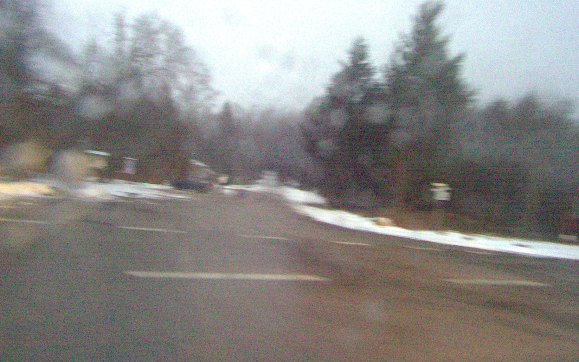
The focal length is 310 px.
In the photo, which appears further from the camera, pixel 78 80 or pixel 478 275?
pixel 78 80

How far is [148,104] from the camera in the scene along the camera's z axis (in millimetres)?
25947

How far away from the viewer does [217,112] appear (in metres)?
33.6

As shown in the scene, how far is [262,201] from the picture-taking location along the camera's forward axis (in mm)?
27830

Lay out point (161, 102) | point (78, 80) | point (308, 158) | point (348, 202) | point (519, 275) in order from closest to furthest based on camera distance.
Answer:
point (519, 275), point (78, 80), point (161, 102), point (308, 158), point (348, 202)

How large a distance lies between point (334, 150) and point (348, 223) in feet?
44.6

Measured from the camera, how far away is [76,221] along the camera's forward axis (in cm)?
763

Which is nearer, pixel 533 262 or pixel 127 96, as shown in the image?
pixel 533 262

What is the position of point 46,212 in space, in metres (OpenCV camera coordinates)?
(-6.50, 0.83, 8.29)

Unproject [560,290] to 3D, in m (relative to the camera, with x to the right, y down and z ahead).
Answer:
(6.02, 2.34, 6.95)

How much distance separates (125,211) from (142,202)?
14.1 feet

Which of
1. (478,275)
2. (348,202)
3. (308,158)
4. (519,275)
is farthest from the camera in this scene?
(348,202)

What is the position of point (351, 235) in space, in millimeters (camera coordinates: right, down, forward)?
(2355, 1987, 11901)

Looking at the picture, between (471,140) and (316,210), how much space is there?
762 inches

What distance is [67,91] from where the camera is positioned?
17.2m

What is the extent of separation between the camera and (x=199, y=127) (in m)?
34.4

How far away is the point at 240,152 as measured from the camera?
202 ft

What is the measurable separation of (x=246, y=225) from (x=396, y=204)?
15.7m

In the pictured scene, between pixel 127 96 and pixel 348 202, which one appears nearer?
pixel 127 96

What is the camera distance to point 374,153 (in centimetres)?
3323

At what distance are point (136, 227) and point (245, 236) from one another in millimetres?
2776

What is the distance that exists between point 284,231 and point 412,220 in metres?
11.6

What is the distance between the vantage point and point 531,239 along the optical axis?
21.4 m
